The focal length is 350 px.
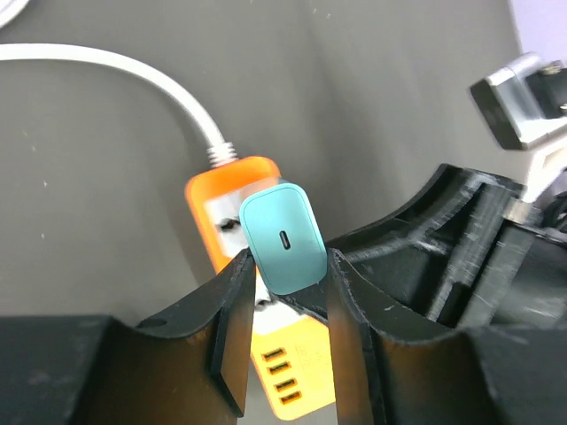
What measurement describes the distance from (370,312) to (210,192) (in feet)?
0.435

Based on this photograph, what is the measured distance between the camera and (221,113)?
225 mm

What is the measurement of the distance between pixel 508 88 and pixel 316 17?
0.158 meters

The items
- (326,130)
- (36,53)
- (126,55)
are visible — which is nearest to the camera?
(36,53)

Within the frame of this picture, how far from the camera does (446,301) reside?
0.153 m

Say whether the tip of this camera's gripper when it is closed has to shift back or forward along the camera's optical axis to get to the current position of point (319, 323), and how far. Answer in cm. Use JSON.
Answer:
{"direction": "forward", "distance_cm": 5.0}

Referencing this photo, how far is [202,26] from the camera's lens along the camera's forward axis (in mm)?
220

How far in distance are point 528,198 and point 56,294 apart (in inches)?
9.26

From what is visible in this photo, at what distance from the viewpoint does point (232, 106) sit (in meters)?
0.228

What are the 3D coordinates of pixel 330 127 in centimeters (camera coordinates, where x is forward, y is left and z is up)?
(26.1, -3.2, 6.5)

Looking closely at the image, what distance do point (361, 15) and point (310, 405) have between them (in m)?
0.286

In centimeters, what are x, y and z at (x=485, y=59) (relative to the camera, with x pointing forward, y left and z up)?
(34.4, -19.9, 15.4)

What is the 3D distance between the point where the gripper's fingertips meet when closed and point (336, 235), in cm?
11.9

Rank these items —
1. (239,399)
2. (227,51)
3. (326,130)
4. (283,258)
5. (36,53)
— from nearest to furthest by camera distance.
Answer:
(239,399)
(283,258)
(36,53)
(227,51)
(326,130)

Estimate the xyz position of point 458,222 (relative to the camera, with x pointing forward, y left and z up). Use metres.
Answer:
(0.157, -0.078, -0.004)

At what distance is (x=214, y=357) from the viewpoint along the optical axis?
0.074m

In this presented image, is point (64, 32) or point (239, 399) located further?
point (64, 32)

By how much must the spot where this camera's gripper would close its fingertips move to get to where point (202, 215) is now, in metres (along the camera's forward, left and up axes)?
(0.043, 0.049, 0.018)

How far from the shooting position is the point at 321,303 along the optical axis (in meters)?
0.173

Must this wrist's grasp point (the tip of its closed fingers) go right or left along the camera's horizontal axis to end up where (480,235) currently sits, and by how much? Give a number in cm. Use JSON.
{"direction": "right", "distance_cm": 8.1}

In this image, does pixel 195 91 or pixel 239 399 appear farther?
pixel 195 91

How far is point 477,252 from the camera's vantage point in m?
0.148

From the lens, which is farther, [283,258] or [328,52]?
[328,52]

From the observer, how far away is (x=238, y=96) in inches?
9.06

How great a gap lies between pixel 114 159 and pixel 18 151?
0.148 feet

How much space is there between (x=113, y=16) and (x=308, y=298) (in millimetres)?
193

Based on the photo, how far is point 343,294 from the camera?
0.308ft
